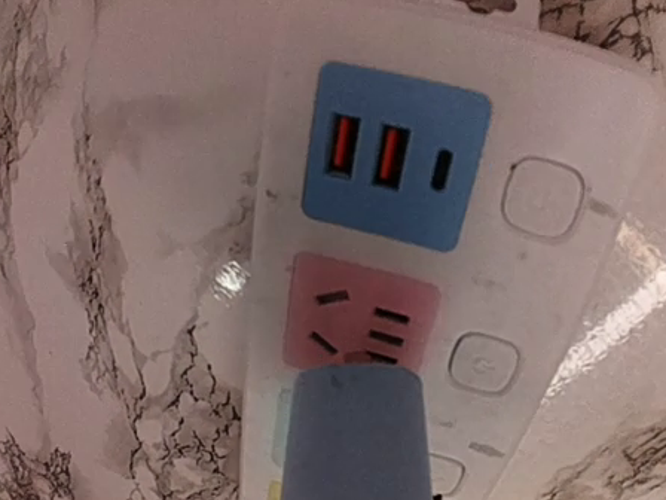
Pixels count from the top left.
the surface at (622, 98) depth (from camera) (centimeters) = 8.2
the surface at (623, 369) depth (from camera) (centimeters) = 13.6
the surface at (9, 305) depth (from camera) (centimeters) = 20.6
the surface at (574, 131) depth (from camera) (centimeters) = 8.7
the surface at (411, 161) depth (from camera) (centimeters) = 9.9
